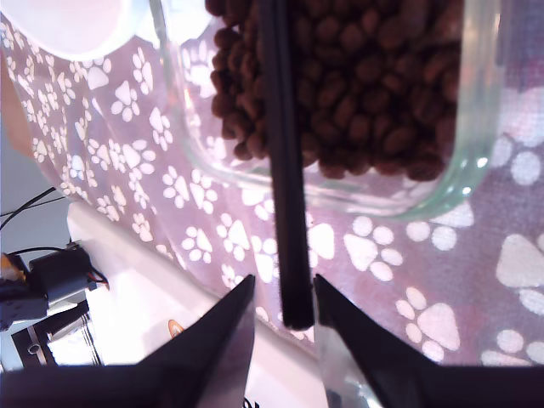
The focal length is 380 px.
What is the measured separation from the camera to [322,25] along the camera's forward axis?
0.110m

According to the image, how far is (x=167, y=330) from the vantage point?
383 millimetres

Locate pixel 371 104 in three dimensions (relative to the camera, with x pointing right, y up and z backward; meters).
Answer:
(0.027, 0.029, -0.111)

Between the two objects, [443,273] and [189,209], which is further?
[189,209]

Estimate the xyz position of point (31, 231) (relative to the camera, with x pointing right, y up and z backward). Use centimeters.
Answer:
(-96.3, -10.0, -150.8)

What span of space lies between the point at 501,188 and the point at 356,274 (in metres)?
0.084

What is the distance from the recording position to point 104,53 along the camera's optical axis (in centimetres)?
20.2

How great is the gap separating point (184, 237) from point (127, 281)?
0.153 m

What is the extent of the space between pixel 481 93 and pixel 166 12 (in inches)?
4.44

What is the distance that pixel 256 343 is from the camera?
0.922ft

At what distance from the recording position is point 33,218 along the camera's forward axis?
1524 millimetres

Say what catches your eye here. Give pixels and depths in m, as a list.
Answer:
- spoon handle [282, 170]: 0.105 m
- cat food [365, 76]: 0.108 m

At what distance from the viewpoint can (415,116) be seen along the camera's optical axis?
102 millimetres

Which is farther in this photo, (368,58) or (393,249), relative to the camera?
(393,249)

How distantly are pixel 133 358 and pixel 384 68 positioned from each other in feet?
1.646

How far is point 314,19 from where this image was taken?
0.114 metres

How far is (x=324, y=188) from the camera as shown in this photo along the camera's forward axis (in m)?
0.125

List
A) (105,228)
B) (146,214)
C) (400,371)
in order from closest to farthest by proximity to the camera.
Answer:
1. (400,371)
2. (146,214)
3. (105,228)
